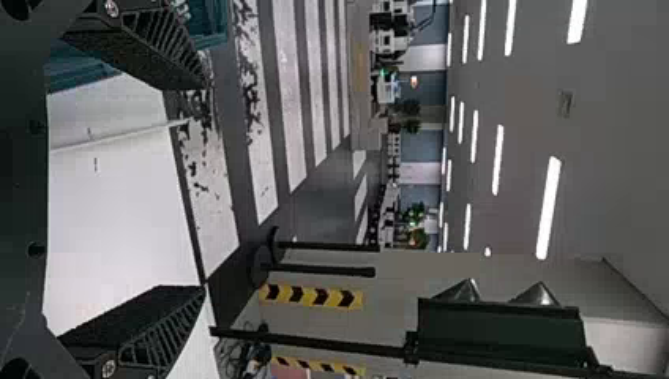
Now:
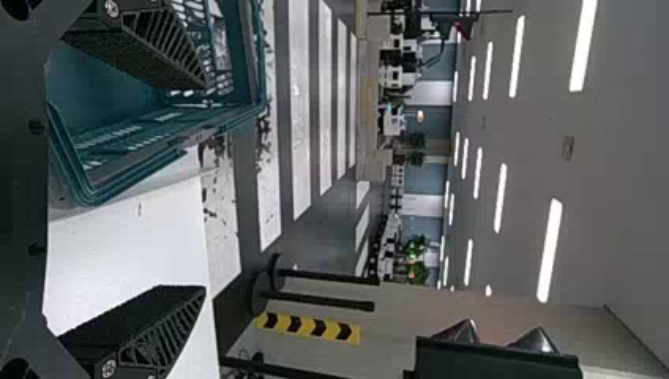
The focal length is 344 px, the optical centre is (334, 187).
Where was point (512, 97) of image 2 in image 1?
[507, 55]
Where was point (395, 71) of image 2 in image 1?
[386, 36]
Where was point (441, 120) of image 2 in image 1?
[435, 86]
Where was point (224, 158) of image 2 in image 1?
[212, 130]
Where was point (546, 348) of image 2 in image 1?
[547, 301]
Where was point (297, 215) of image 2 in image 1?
[293, 187]
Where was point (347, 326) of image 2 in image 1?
[349, 292]
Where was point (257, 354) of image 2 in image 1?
[262, 326]
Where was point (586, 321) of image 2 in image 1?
[584, 274]
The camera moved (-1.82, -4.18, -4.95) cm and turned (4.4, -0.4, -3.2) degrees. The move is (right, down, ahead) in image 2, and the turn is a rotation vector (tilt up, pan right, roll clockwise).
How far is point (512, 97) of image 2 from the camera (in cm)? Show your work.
Same point in image 1: (507, 55)
Lens distortion: small
With the camera's turn undone = (507, 55) rotated by (-4.4, 0.4, 3.2) degrees = (512, 94)
Shift in y = 94 - 97 = -3 px, too small to triangulate
Estimated depth: about 579.7 cm
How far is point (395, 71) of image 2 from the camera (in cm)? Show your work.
Same point in image 1: (386, 36)
Lens distortion: small
With the camera's turn undone = (386, 36) rotated by (-4.4, 0.4, 3.2) degrees = (394, 69)
Shift in y = 69 - 71 = -2 px, too small to triangulate
Estimated depth: about 874.4 cm
